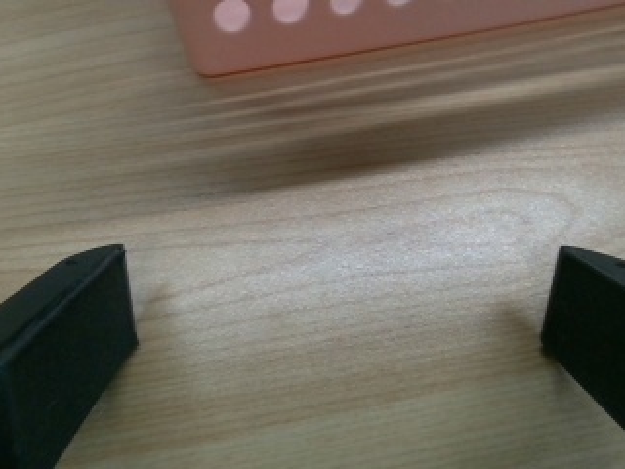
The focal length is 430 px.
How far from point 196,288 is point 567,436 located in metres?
0.088

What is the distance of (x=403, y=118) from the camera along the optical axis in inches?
4.83

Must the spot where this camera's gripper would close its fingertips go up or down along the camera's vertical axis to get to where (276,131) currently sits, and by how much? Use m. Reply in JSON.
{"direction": "up", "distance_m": 0.037}

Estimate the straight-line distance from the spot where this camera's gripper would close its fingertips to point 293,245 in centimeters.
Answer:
1.4

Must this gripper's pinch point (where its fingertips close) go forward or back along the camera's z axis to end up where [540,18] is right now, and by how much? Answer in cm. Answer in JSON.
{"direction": "forward", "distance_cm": 2.0}

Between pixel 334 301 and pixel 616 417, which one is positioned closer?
pixel 616 417

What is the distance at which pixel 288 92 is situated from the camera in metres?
0.126

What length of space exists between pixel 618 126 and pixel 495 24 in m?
0.047

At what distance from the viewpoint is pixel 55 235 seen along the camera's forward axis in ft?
0.351

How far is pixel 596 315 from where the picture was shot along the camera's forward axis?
7.4 centimetres

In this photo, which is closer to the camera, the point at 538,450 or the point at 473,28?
the point at 538,450

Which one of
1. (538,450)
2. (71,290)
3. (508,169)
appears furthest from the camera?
(508,169)

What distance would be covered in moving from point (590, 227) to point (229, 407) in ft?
0.325

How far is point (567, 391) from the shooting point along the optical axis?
9.3cm

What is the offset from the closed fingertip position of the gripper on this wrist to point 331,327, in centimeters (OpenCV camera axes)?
(-0.2, 1.4, -1.5)

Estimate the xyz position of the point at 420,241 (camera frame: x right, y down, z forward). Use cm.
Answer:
(2.7, 0.2, 10.7)

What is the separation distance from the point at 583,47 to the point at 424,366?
0.114m

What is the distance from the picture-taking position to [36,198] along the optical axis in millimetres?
111

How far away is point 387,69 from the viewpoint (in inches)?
5.12

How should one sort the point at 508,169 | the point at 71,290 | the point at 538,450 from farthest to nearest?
the point at 508,169 > the point at 538,450 > the point at 71,290

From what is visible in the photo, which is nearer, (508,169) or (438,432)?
(438,432)

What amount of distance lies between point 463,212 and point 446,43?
59 millimetres

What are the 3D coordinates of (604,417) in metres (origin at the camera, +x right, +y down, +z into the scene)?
(0.058, 0.037, 0.086)

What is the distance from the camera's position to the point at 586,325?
7.7 cm

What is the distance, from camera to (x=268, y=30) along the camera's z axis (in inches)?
4.39

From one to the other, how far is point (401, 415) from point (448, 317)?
2.5 cm

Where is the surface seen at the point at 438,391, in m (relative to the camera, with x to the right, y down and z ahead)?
(0.028, 0.034, 0.093)
